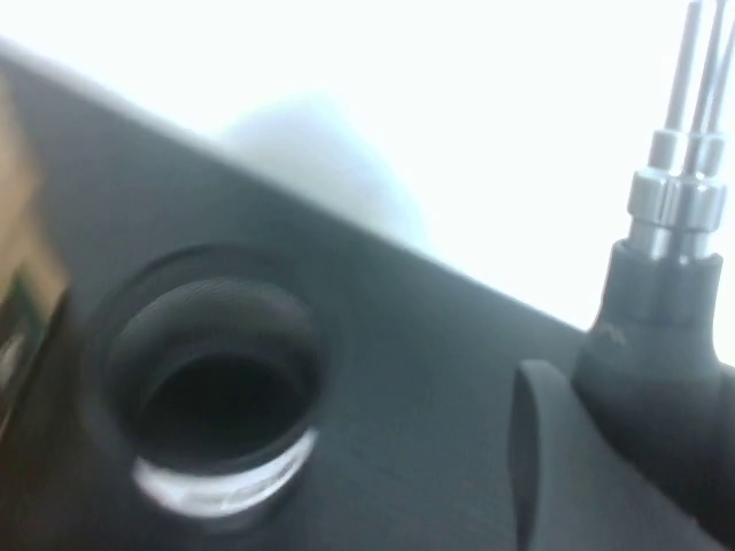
How far does the surface at (x=682, y=514) lie from the point of view of this shot, in cm? Number only. Answer: 7.3
Camera-to-surface at (x=681, y=403) range, in cm? Number only. Answer: 9.8
What's the z-distance of the surface at (x=728, y=429) from the camera, in cm? Number only. Answer: 9.4
How far does the camera sit from the surface at (x=618, y=468), in cm? Number only. Answer: 8.3
